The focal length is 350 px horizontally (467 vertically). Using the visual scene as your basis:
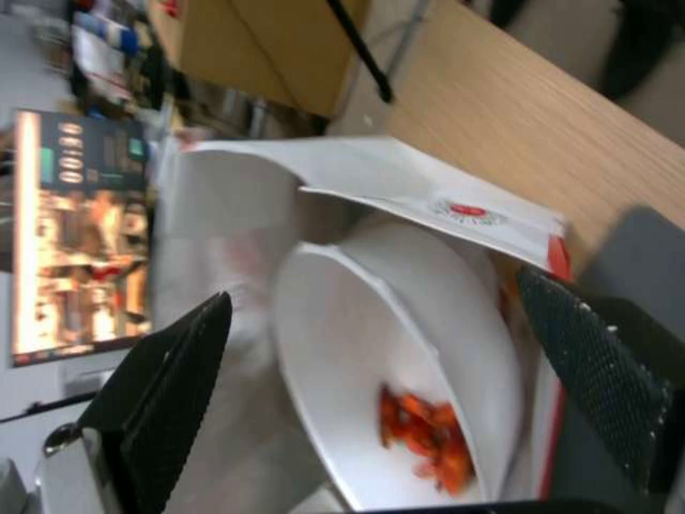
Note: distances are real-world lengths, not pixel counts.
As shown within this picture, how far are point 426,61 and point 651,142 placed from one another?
25.7cm

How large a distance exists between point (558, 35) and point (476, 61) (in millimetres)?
803

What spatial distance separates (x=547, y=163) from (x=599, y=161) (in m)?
0.043

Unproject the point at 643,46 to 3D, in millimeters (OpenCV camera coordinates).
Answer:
(734, -383, 849)

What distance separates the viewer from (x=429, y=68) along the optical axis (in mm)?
457

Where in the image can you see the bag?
[399, 179]

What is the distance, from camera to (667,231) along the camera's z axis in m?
0.277

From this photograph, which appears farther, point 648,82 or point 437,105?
point 648,82

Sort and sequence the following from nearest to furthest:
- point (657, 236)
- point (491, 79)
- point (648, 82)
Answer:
point (657, 236) < point (491, 79) < point (648, 82)

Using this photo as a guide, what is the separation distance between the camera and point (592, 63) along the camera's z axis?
3.065 feet

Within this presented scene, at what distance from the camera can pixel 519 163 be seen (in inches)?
14.43

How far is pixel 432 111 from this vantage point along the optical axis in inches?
17.85

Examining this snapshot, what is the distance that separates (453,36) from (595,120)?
0.182 meters

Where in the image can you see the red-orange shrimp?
(428, 438)

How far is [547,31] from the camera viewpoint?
1007 mm

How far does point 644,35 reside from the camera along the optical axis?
84.1 centimetres

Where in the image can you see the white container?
[342,357]

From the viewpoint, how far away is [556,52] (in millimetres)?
995

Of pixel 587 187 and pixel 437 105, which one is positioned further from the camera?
pixel 437 105

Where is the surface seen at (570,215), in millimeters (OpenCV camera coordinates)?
(216, -28, 330)
